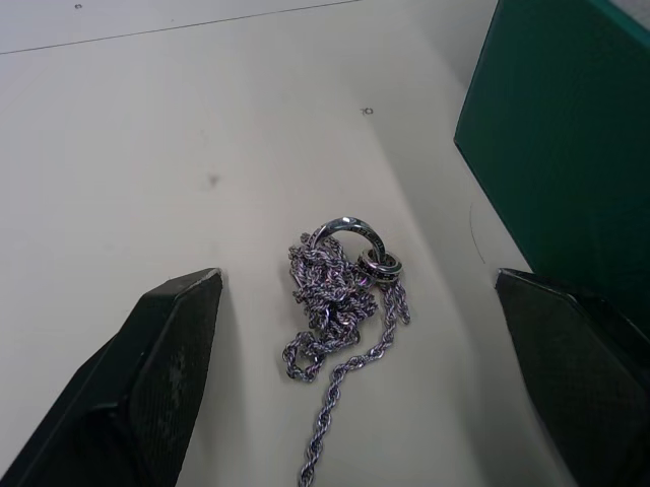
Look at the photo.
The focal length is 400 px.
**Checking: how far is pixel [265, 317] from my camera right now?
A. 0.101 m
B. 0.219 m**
A. 0.101 m

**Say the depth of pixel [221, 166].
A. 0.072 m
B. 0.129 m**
B. 0.129 m

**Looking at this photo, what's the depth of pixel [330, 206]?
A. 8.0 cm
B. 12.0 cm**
B. 12.0 cm

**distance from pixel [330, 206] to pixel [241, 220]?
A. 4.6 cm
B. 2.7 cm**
B. 2.7 cm

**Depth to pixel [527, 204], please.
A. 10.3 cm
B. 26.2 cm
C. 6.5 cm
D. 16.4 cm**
A. 10.3 cm

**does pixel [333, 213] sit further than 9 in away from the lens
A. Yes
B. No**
B. No

